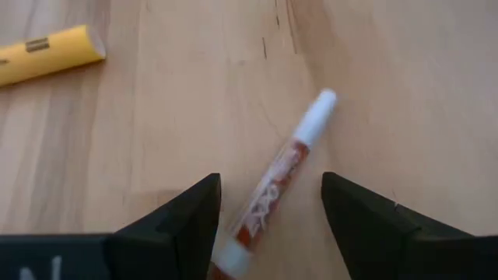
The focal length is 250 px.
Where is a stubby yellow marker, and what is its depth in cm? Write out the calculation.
Position in the image: (47, 54)
Opposite edges: (44, 36), (54, 72)
Apparent size = √((54 - 44)² + (72 - 36)²) = 37 px
Real size ≈ 1.8 cm
Distance from the camera = focal length · real size / apparent size = 250 · 1.8 / 37 = 12.2 cm
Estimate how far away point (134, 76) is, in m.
0.14
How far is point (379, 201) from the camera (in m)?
0.08
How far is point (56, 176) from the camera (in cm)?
11.9
